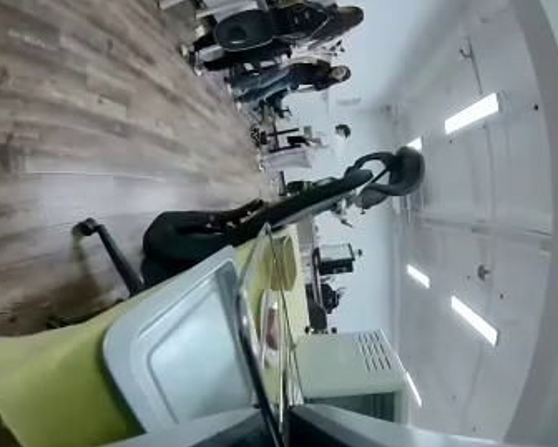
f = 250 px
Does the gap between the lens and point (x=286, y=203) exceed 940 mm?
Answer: No
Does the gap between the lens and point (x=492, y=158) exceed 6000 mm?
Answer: No
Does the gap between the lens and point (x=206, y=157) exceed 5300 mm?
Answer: No
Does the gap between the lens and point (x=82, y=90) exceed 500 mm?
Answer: Yes
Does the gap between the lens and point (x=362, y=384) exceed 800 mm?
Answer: No
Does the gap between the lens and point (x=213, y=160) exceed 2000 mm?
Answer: Yes
